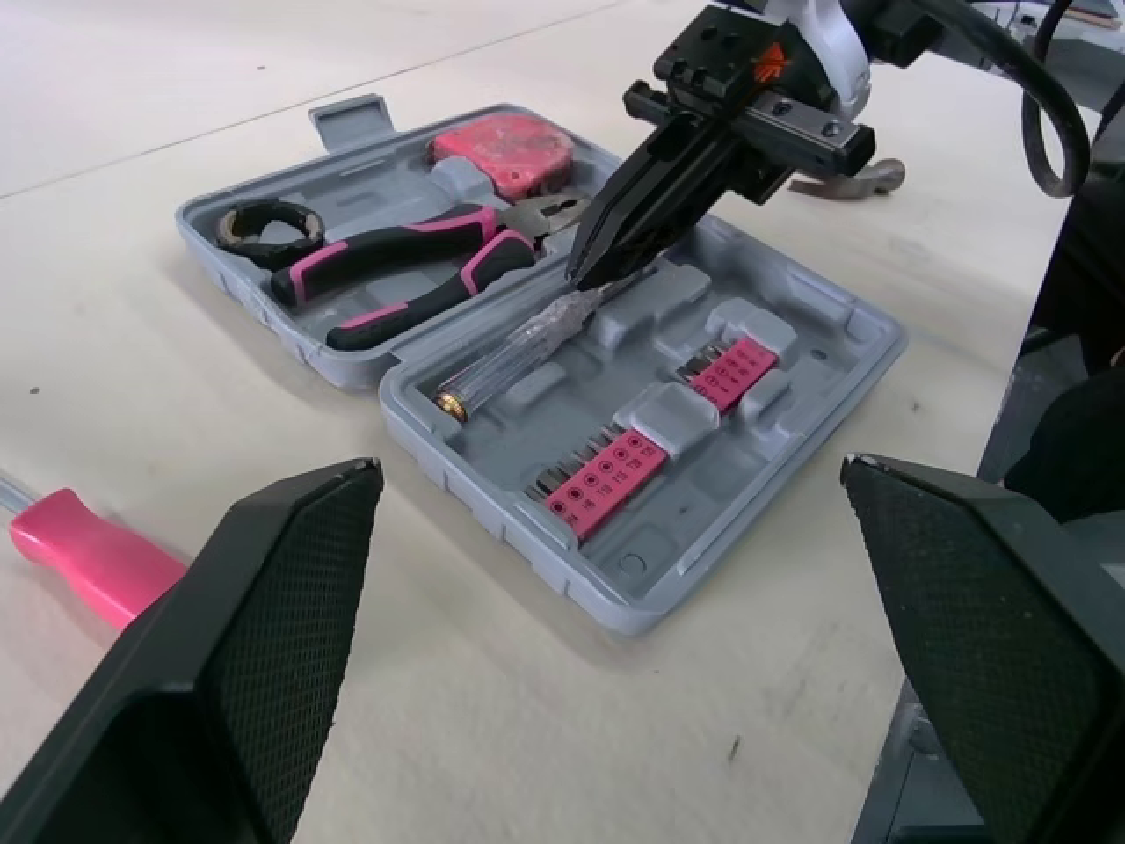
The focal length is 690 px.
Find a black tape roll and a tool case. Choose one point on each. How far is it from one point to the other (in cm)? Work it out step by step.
Black tape roll: pixel (248, 218), depth ≈ 28.7 cm
Tool case: pixel (721, 289), depth ≈ 31.3 cm
Gap across the image ≈ 20.5 cm
Depth gap = 31.3 - 28.7 = 2.6 cm
Straight-line distance = √(gap across the image² + depth gap²) = √(20.5² + 2.6²) = 20.7 cm
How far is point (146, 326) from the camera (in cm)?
25.9
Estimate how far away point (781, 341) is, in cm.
27.4
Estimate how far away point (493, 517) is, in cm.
20.6
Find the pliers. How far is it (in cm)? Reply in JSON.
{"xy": [505, 238], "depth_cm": 29.2}
